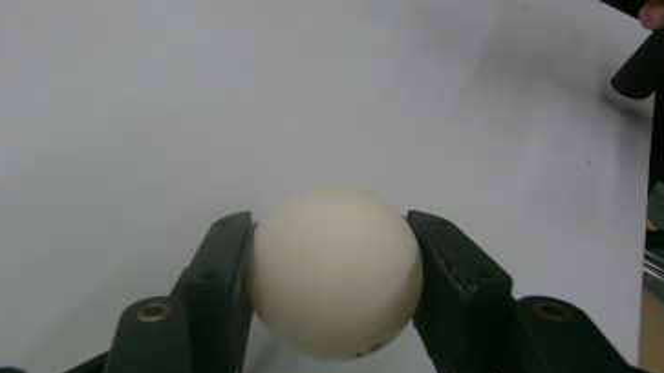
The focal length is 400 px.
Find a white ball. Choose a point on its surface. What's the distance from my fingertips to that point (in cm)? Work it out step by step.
Where the fingertips would meet: pixel (324, 246), depth ≈ 11.4 cm
White ball: pixel (335, 269), depth ≈ 6.9 cm
Ahead = object depth - fingertip depth = 6.9 - 11.4 = -4.5 cm
Right of the fingertips ≈ -0.2 cm
Down from the fingertips ≈ 0.1 cm
Distance = √(ahead² + right² + down²) = √((-4.5)² + (-0.2)² + 0.1²) = 4.5 cm
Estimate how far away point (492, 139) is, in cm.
22.0
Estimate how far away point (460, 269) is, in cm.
6.6
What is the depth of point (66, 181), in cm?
15.3
